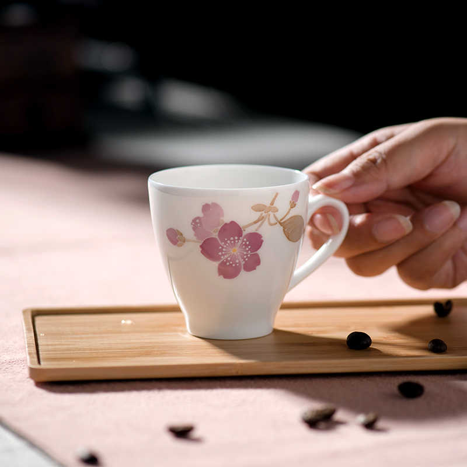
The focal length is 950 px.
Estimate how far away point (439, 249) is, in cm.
46.0
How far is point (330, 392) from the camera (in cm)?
33.2
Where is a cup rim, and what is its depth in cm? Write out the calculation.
Location: (220, 189)
Edges: (147, 183), (307, 176)
Apparent size = √((307 − 147)² + (183 − 176)²) = 160 px
Actual size ≈ 6.1 cm
Distance from the camera = focal length × actual size / apparent size = 950 × 6.1 / 160 = 36.2 cm
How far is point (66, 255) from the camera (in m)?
0.536
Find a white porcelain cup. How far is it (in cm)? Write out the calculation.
Location: (235, 241)
Edges: (223, 338), (246, 164)
Apparent size = √((246 − 223)² + (338 − 164)²) = 176 px
Actual size ≈ 6.8 cm
Distance from the camera = focal length × actual size / apparent size = 950 × 6.8 / 176 = 36.7 cm
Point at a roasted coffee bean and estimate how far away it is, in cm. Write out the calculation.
Location: (318, 415)
Edges: (303, 419), (336, 409)
Apparent size = √((336 − 303)² + (419 − 409)²) = 34 px
Actual size ≈ 1.1 cm
Distance from the camera = focal length × actual size / apparent size = 950 × 1.1 / 34 = 30.7 cm
